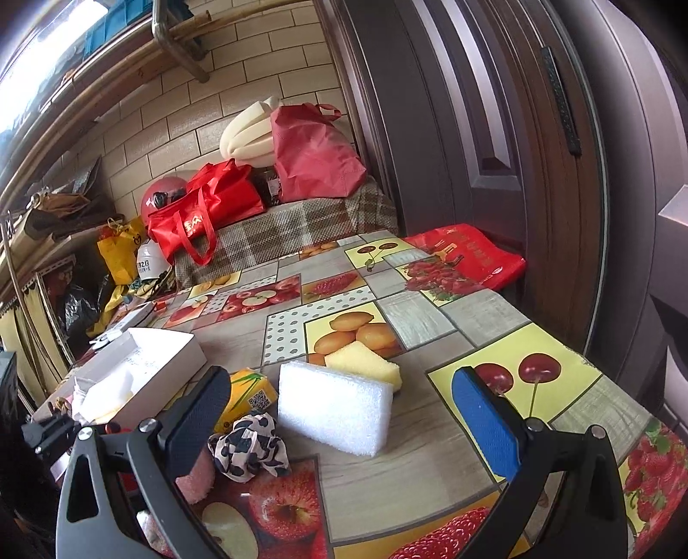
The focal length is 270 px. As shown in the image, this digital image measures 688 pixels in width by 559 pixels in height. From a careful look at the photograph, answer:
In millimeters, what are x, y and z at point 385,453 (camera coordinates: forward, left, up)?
(154, -31, -111)

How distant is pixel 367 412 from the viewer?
6.10 inches

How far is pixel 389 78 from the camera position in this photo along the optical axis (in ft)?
2.01

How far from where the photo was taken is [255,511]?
0.12m

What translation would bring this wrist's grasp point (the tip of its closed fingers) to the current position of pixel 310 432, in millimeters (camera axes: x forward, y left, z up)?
(44, 23, -66)

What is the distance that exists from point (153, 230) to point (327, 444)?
894 millimetres

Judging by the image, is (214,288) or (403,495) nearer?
(403,495)

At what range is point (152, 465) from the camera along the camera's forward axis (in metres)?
0.04

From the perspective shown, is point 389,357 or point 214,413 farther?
point 389,357

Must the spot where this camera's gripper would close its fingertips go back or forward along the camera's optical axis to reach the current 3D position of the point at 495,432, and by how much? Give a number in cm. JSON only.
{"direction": "back", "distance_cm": 6.2}

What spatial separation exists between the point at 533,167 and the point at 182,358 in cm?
53.5

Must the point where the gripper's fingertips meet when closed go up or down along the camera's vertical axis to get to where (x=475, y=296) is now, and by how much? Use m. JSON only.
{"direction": "up", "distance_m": 0.029}

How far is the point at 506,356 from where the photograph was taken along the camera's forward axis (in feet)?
0.65

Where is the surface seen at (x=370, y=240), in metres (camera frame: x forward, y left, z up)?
(0.617, -0.069, 0.119)

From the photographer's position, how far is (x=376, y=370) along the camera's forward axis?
199mm

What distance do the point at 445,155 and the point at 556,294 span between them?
59.1 centimetres

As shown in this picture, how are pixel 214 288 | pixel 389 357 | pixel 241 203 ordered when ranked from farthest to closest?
pixel 241 203 > pixel 214 288 > pixel 389 357

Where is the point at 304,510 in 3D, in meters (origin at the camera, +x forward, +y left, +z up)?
(0.125, 0.023, -0.139)

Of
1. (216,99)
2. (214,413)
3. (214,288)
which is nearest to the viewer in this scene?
(214,413)

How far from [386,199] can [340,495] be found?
2.470ft

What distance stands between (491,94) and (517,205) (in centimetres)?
27.3

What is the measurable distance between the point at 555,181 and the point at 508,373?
26.4cm

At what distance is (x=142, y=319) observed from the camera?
49.4 centimetres

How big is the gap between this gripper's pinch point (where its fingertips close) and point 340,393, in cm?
5.0

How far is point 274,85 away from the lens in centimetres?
87.6

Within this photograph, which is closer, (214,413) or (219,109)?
(214,413)

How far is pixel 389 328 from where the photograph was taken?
29.1 centimetres
